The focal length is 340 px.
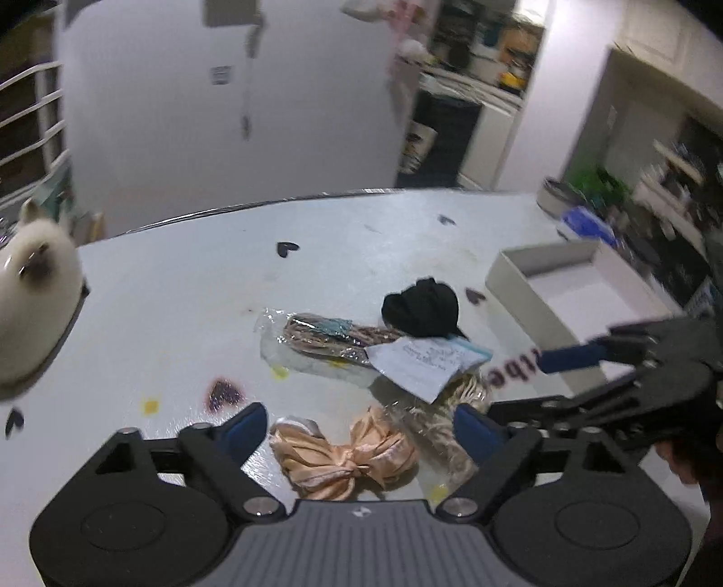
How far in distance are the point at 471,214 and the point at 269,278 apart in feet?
1.22

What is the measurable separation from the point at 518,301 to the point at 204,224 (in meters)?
0.40

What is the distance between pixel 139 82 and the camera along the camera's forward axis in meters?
0.57

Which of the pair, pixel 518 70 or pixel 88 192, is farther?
pixel 518 70

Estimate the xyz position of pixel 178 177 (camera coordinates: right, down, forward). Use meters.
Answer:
(-0.557, -0.469, 0.845)

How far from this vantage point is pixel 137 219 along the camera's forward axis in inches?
34.05

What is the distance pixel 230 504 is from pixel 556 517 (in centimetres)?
6.7

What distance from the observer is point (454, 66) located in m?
2.13

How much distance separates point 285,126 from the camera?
2.933 ft

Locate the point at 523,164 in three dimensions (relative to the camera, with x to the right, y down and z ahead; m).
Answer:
(1.020, -1.039, 1.747)

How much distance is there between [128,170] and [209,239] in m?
0.72

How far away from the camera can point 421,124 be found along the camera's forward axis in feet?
3.79

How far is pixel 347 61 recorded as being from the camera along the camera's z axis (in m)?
0.80

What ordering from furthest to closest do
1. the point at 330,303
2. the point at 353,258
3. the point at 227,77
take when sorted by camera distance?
the point at 227,77, the point at 353,258, the point at 330,303

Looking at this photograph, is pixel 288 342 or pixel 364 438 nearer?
pixel 364 438

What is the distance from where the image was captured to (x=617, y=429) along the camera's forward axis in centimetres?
11.0

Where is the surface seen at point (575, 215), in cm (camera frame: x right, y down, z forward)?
(41.8, -22.4, 53.2)

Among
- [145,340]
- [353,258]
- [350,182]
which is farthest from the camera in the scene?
[350,182]

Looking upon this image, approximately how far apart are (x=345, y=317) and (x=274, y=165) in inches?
34.67

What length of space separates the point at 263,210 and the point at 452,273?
0.27 meters

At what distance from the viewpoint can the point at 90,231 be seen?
704mm

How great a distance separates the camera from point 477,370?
276 mm

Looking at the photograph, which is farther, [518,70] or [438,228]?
[518,70]
